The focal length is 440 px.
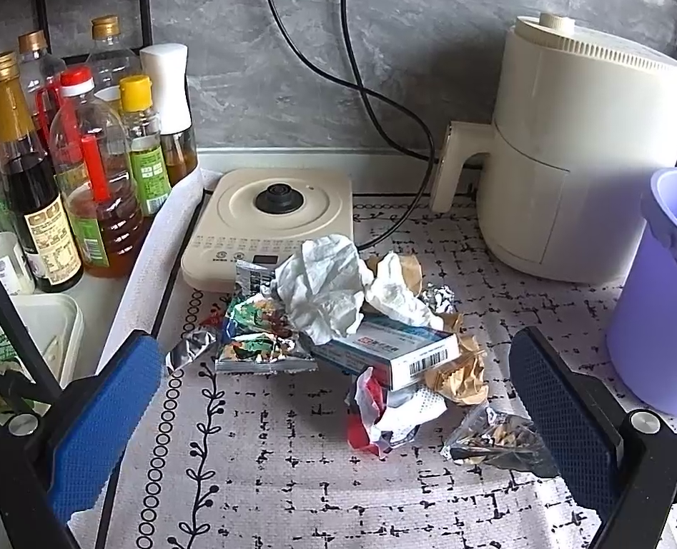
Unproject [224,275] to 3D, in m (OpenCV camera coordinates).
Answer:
(-0.108, 0.002, 0.406)

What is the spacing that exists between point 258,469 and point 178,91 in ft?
1.324

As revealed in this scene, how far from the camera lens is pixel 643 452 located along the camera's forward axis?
0.062 m

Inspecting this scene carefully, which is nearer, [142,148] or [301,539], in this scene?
[301,539]

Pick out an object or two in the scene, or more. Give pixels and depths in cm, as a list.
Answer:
- cream hotplate [273, 231]: 46.3 cm
- small barcoded box [394, 349]: 29.1 cm
- white air fryer [577, 160]: 35.2 cm

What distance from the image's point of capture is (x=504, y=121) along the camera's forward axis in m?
0.411

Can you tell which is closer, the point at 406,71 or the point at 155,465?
the point at 155,465

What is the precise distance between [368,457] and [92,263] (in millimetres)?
336

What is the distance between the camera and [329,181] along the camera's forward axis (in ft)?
1.804

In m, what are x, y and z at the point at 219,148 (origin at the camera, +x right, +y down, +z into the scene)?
(-0.162, -0.170, 0.566)

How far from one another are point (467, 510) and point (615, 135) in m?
0.333

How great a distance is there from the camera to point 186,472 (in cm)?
27.9

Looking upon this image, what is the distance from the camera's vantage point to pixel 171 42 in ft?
1.531

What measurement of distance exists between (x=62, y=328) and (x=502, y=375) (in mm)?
401

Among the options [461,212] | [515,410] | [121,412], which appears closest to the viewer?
[121,412]

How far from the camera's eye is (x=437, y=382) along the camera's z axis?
0.276 meters

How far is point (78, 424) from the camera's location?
2.84 inches

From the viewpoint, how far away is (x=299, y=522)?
259 mm
